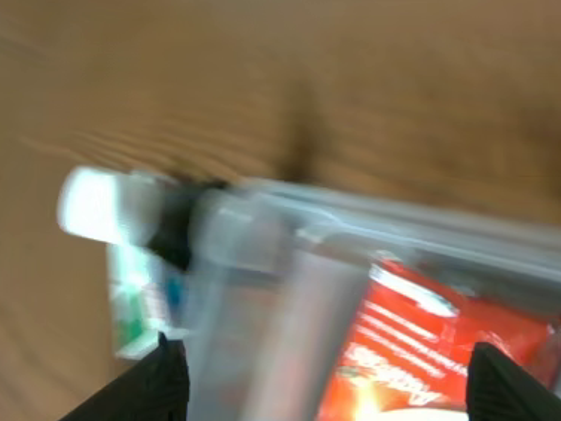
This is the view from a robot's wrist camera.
**How far does the TCP still need to travel forward to reach the level of the red packet? Don't use digits.**
Two inches

**Is the gripper to the left of the red packet in the image? Reply YES or NO.**
YES

